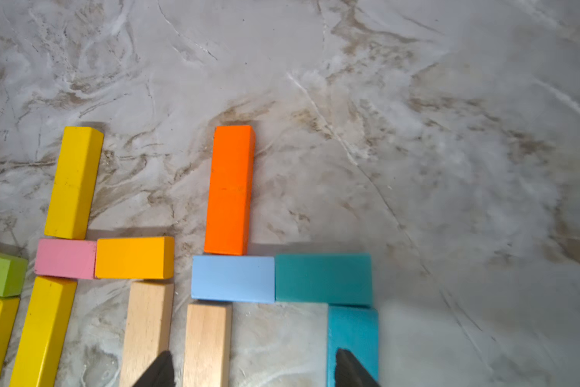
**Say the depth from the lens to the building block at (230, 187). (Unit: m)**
0.185

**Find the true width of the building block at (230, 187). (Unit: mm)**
31

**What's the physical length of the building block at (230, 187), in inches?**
3.4

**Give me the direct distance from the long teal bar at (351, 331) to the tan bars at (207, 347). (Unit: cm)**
9.4

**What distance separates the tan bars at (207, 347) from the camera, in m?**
0.175

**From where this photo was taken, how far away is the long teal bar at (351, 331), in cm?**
15.7

